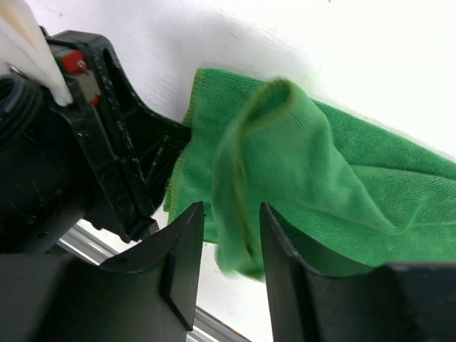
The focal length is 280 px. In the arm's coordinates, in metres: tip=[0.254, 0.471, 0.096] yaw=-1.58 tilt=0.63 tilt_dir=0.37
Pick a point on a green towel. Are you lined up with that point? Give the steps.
Green towel: at (366, 192)
Where the gripper would land if it went straight down: (253, 176)
Offset right in the picture ~ 0.080 m
Offset up in the picture ~ -0.008 m
Picture right, in the arm's axes = (cos(yaw), sin(yaw)) = (cos(-1.58), sin(-1.58)) = (-0.009, -1.000)
Picture up, in the arm's axes = (-sin(yaw), cos(yaw)) = (1.000, -0.009)
Move = offset right * picture right + offset up * picture up = 0.080 * (-0.009, -1.000) + (-0.008) * (1.000, -0.009) = (-0.009, -0.080) m
Target = tip + move = (0.254, 0.471) + (-0.009, -0.080) = (0.245, 0.391) m
Distance to move = sqrt((-0.009)**2 + (-0.080)**2) = 0.081 m
Lined up (within 0.02 m)? 0.081 >= 0.02, so no
